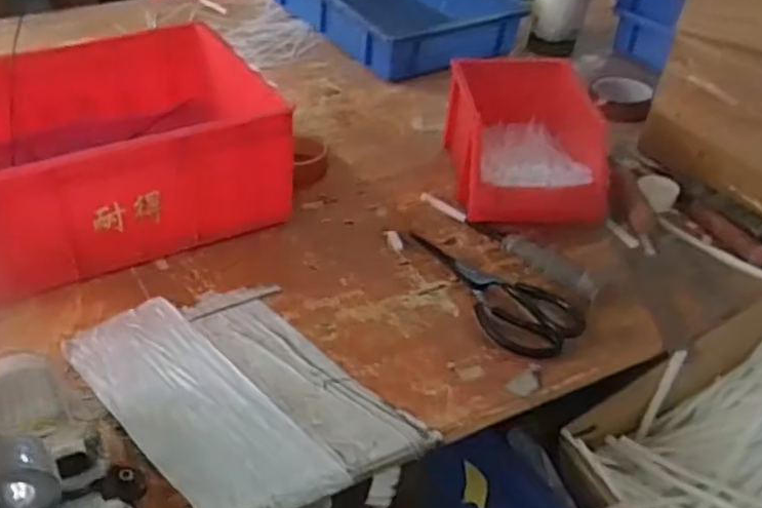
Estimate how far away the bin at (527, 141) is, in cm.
88.5
